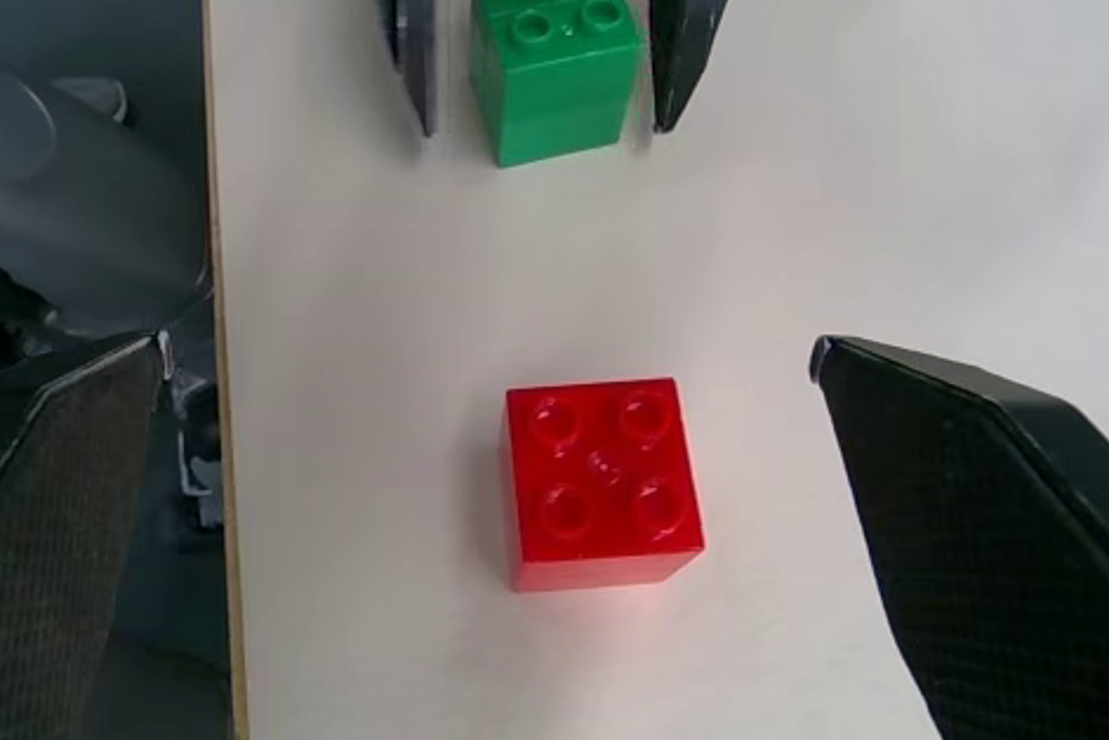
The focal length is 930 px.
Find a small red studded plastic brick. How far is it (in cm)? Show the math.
Position in the image: (603, 484)
Edges: (510, 491), (693, 478)
Apparent size = √((693 − 510)² + (491 − 478)²) = 183 px
Real size ≈ 3.1 cm
Depth = focal length × real size ÷ apparent size = 930 × 3.1 ÷ 183 = 15.8 cm
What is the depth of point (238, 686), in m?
0.179
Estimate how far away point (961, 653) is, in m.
0.075
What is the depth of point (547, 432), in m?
0.160
